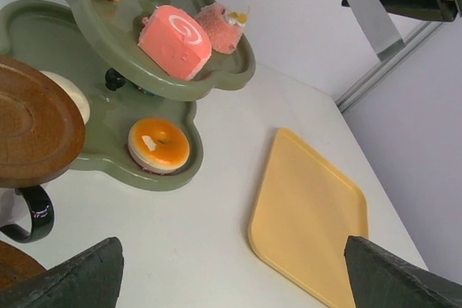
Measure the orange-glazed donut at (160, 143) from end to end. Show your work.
Actual size ≈ 7.1 cm
Edges: (140, 119), (175, 170)
Size in the image = √((175 - 140)² + (170 - 119)²) = 62 px
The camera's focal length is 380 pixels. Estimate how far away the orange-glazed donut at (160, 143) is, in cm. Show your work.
Depth = focal length × actual size / size in the image = 380 × 7.1 / 62 = 43.5 cm
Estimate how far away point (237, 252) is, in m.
0.452
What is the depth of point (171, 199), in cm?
43.4
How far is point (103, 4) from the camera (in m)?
0.314
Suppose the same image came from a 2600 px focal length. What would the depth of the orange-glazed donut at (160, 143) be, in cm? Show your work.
Depth = focal length × actual size / size in the image = 2600 × 7.1 / 62 = 297.7 cm
